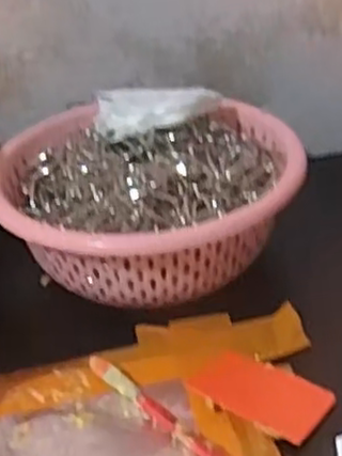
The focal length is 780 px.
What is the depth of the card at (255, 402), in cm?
46.9
